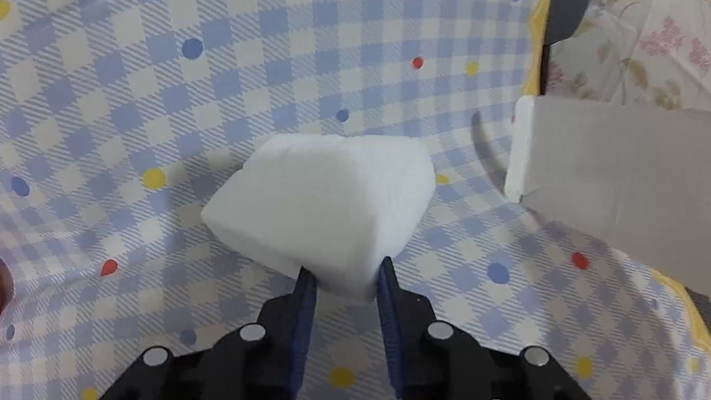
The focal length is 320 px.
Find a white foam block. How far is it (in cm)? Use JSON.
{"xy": [324, 204], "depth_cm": 12.6}
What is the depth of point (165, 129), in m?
0.158
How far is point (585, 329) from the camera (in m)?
0.136
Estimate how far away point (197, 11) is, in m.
0.129
